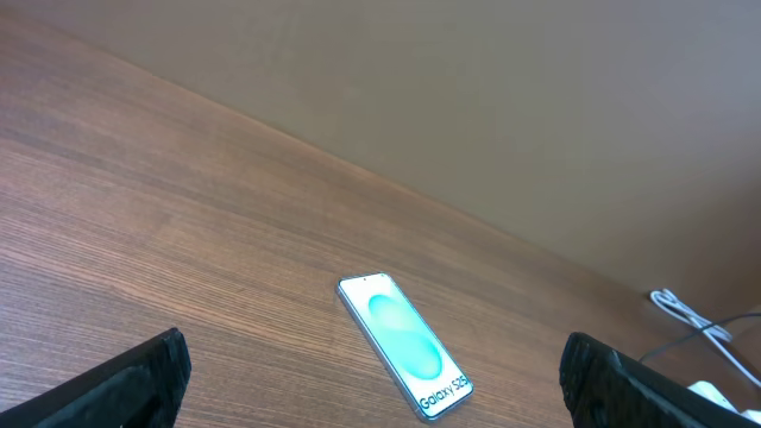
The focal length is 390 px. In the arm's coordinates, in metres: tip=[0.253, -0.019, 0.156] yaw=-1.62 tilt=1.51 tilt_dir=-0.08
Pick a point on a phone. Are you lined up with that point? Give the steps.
Phone: pixel (432, 381)
Going straight down, the gripper lands: below the picture
Error right in the picture ~ 0.135 m
Error up in the picture ~ 0.145 m
Picture right, in the arm's axes = (cos(yaw), sin(yaw)) = (cos(-1.62), sin(-1.62)) = (-0.049, -0.999)
Picture up, in the arm's axes = (-sin(yaw), cos(yaw)) = (0.999, -0.049)
Move = error right * picture right + error up * picture up = 0.135 * (-0.049, -0.999) + 0.145 * (0.999, -0.049) = (0.138, -0.142) m
New position = tip + move = (0.253, -0.019) + (0.138, -0.142) = (0.391, -0.161) m
Length of the move = sqrt(0.138**2 + (-0.142)**2) = 0.198 m
Lined up (within 0.02 m)? 0.198 >= 0.02, so no
